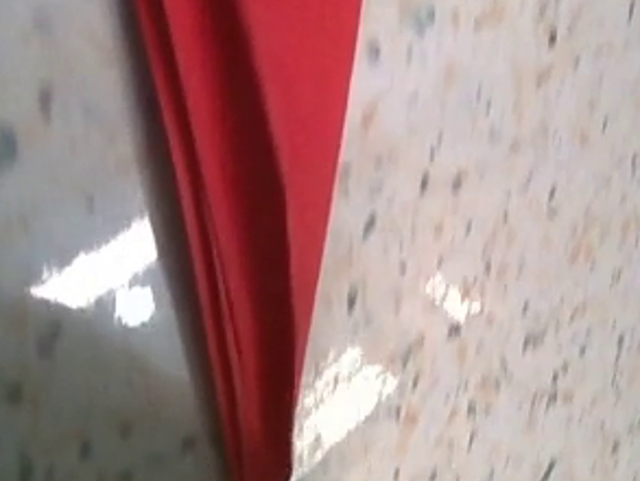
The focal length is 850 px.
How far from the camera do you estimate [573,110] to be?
12.1 cm

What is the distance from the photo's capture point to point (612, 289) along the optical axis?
0.145 metres

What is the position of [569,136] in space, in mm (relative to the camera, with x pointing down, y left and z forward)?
(-15, -36, 122)

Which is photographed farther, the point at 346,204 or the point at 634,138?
the point at 634,138

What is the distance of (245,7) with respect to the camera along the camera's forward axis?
0.073 metres

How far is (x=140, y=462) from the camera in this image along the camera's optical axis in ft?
0.260

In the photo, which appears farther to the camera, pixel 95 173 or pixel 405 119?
pixel 405 119

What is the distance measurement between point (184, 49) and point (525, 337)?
0.251 feet

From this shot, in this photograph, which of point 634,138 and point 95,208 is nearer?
point 95,208

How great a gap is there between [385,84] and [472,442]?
57 millimetres

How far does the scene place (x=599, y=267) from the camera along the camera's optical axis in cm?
13.9

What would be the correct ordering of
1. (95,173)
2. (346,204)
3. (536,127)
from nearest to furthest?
(95,173) < (346,204) < (536,127)

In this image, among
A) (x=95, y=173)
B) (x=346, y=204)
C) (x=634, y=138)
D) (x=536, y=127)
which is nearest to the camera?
(x=95, y=173)

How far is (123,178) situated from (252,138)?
0.041ft

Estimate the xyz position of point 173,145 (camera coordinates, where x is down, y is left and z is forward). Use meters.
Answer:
(-0.008, 0.013, 0.073)

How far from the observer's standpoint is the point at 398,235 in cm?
9.9

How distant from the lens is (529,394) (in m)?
0.132

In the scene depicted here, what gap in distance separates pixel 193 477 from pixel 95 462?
12 millimetres

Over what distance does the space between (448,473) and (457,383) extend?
0.014 metres

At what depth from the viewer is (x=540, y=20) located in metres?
0.110

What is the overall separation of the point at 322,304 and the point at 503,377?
44mm

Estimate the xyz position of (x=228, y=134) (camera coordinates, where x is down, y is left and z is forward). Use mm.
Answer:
(-9, 8, 75)

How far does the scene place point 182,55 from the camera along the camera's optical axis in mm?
70
